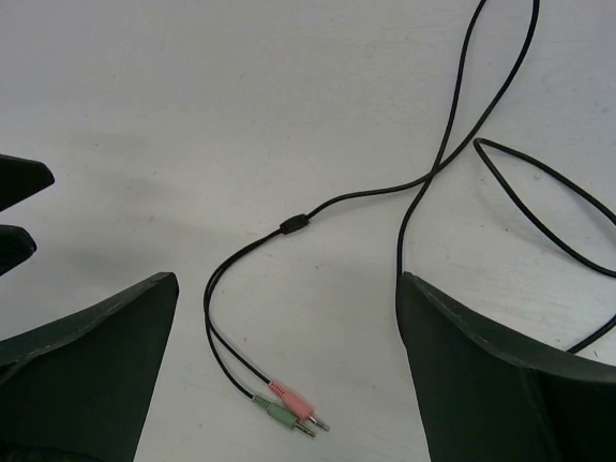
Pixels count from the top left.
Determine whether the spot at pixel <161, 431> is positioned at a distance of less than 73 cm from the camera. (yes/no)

Yes.

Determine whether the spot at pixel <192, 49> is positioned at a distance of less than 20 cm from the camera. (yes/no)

No.

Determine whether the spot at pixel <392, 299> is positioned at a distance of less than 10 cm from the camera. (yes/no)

No.

